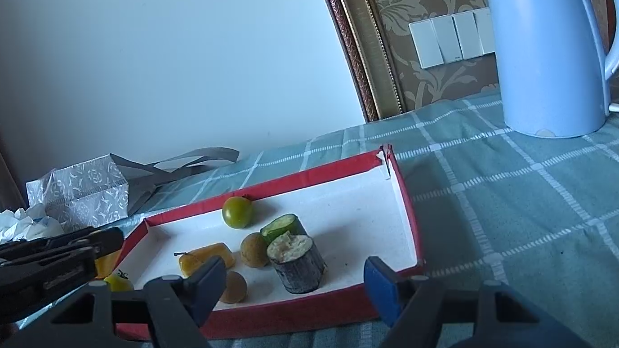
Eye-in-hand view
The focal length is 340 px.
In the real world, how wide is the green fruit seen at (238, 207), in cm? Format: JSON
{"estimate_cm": 3.2}

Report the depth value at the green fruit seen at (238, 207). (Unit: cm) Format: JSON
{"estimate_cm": 34.8}

